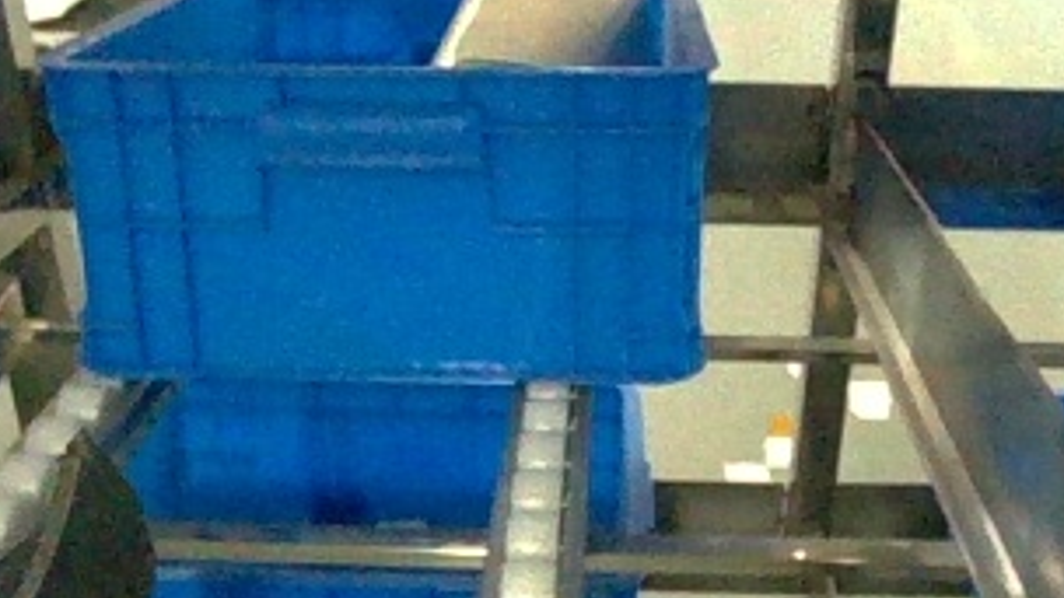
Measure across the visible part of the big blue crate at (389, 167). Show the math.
Real span ≈ 30.0 cm
Opposite edges: (71, 167), (701, 167)
Apparent span = 701 - 71 = 630 px
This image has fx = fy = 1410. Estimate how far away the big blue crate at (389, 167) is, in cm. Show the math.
Distance = focal length * real span / apparent span = 1410 * 30.0 / 630 = 67.1 cm
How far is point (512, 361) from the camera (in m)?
0.71
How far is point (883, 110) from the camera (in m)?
1.07
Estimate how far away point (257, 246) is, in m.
0.68
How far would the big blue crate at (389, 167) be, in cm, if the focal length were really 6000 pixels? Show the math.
Distance = focal length * real span / apparent span = 6000 * 30.0 / 630 = 285.7 cm
